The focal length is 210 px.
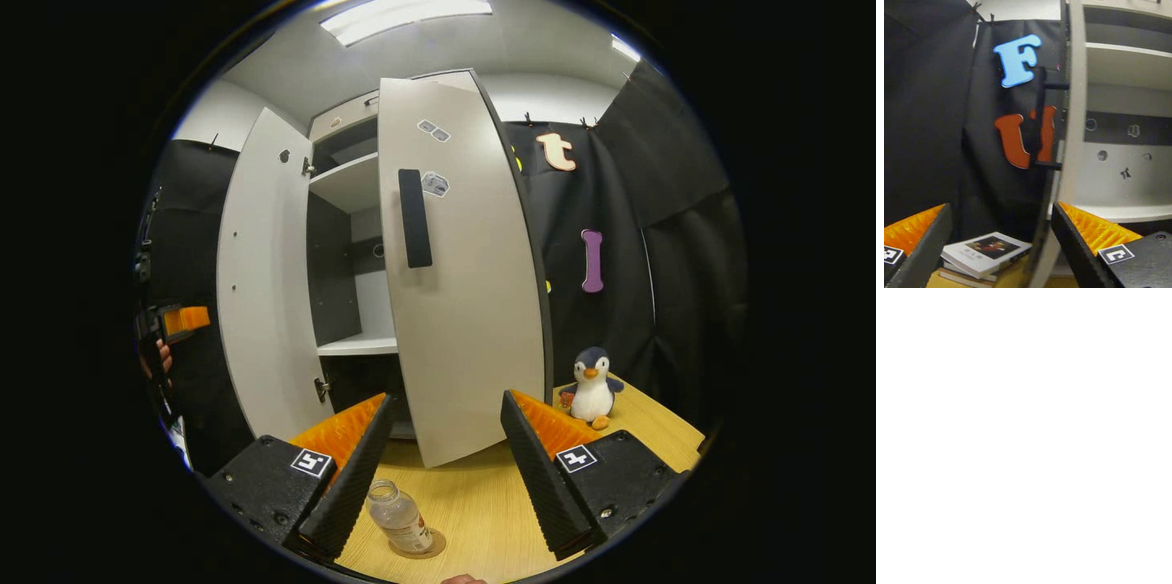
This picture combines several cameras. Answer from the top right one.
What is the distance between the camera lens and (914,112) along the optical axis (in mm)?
623

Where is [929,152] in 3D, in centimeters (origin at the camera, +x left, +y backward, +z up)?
(36.6, -71.1, -4.4)

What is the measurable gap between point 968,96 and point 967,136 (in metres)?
0.212

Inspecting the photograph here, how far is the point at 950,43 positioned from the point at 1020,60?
33.7 cm

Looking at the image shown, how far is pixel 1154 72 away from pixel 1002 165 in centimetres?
72.2

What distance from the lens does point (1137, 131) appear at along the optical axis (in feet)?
2.036

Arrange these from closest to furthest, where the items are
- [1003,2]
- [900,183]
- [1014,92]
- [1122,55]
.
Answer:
[1122,55], [900,183], [1014,92], [1003,2]

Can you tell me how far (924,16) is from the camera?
54.3 cm

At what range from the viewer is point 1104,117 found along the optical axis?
63.5cm

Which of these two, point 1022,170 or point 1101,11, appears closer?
point 1101,11

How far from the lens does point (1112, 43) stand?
584mm

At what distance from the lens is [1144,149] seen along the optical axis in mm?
621

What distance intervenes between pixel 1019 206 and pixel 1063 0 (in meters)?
0.921

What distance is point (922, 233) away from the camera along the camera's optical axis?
0.098 m

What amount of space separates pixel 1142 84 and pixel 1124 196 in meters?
0.433

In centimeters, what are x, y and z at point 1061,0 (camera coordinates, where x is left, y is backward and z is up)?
(-9.7, -40.1, 40.8)

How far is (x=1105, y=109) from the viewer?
63.3cm

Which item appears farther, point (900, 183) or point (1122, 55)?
point (900, 183)

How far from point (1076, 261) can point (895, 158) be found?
2.131ft

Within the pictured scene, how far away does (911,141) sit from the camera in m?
0.627

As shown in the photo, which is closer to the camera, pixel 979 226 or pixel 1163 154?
pixel 1163 154

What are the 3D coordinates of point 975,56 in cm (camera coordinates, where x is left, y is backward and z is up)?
(25.3, -90.5, 48.2)

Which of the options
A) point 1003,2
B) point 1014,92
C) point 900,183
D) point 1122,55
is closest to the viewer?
point 1122,55
